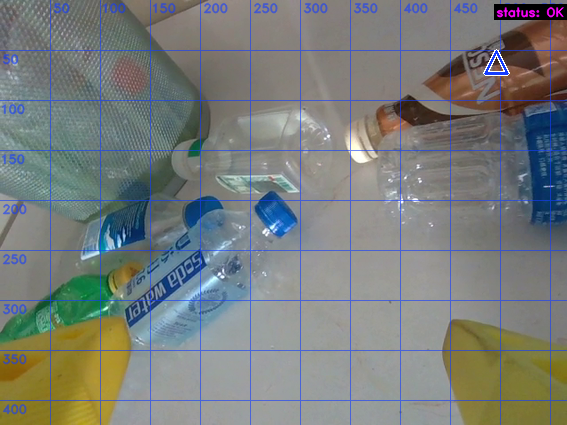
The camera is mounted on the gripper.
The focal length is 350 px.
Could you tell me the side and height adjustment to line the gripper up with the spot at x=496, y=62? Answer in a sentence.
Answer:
The offset is 11.8 cm to the right and 6.1 cm up.
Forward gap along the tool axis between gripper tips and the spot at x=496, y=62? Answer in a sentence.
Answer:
The spot at x=496, y=62 is 14.3 cm ahead.
